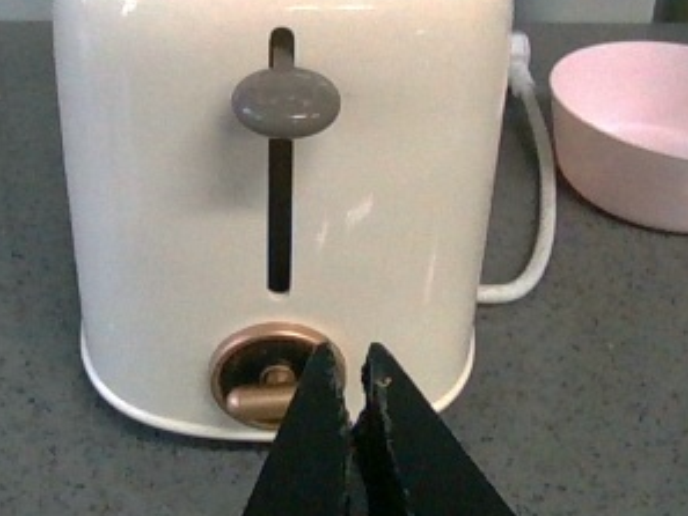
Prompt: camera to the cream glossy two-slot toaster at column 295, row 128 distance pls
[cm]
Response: The depth of the cream glossy two-slot toaster at column 295, row 128 is 19.5 cm.

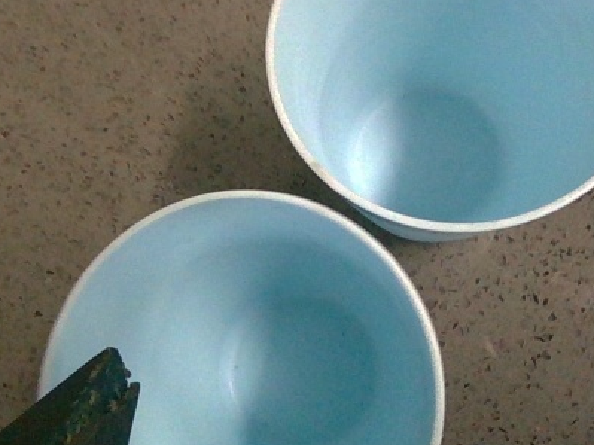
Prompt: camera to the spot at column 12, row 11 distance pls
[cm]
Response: The depth of the spot at column 12, row 11 is 23.1 cm.

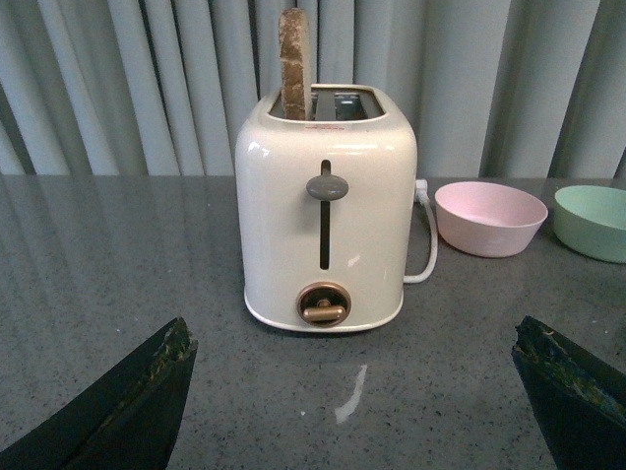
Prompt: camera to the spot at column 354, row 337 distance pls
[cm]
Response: The depth of the spot at column 354, row 337 is 31.1 cm.

